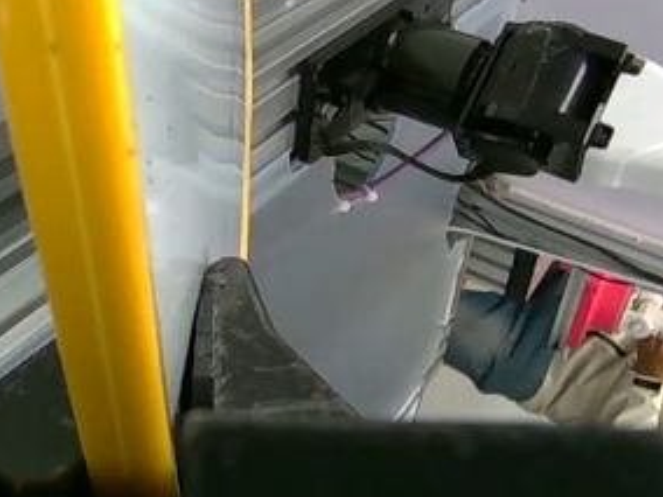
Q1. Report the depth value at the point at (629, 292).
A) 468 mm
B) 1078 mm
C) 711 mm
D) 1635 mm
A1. D

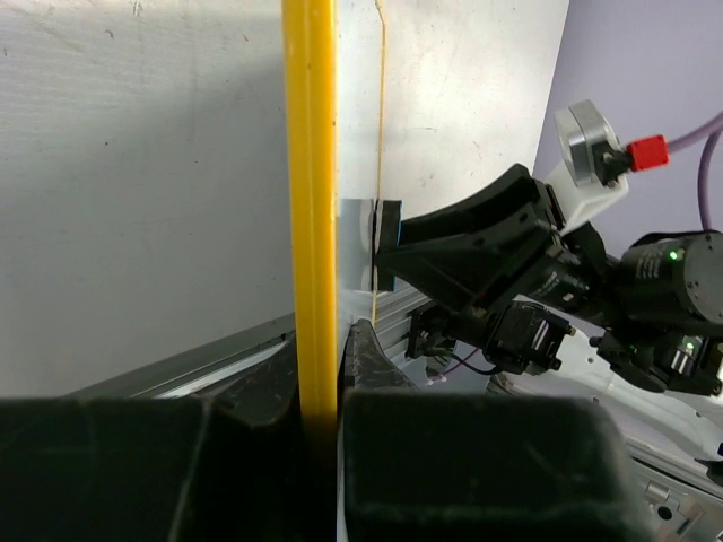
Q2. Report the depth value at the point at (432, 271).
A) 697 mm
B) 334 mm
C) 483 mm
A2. B

